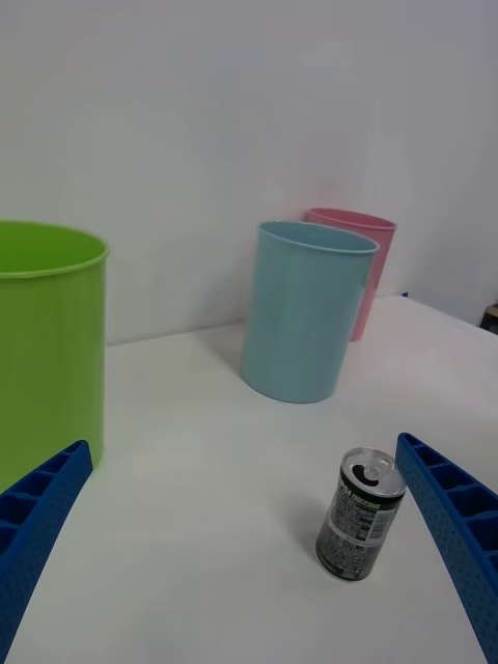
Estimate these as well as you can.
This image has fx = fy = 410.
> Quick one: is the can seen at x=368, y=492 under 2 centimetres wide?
no
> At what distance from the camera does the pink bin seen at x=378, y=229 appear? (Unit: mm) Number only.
685
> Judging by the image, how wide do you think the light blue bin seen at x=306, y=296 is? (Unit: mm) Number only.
142
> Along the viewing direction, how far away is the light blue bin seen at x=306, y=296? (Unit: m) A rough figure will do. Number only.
0.50
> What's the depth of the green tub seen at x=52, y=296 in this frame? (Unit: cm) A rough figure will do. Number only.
29
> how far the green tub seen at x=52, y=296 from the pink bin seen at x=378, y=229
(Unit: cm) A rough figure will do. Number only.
55
